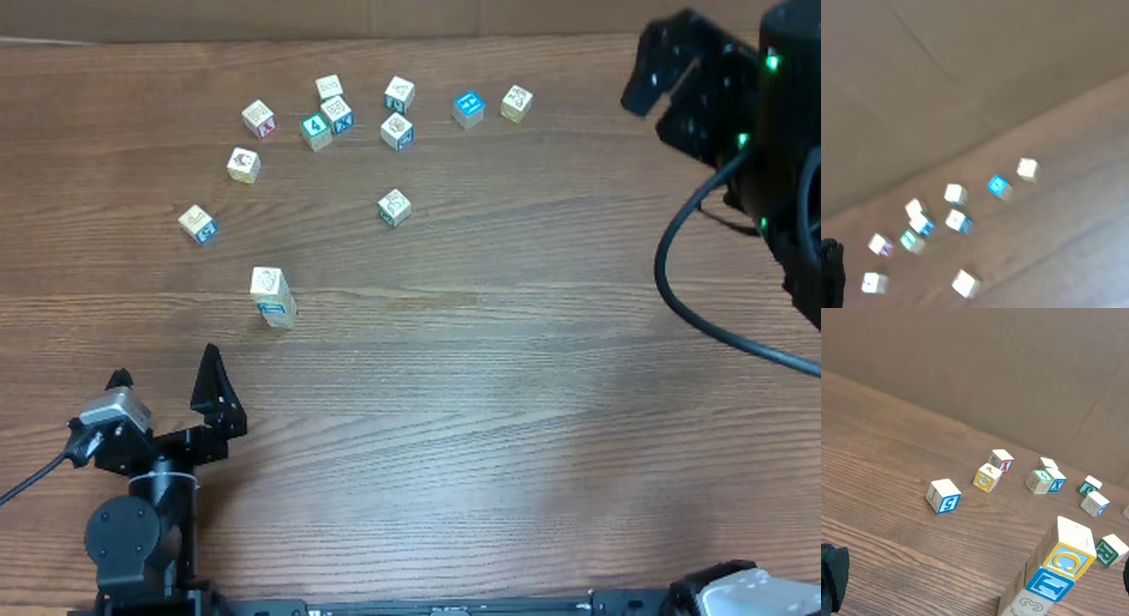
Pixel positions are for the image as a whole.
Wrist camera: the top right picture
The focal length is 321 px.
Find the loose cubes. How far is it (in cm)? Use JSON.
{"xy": [965, 281], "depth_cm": 52.6}
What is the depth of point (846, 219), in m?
0.753
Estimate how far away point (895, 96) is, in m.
0.546
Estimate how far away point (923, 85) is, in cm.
54.0
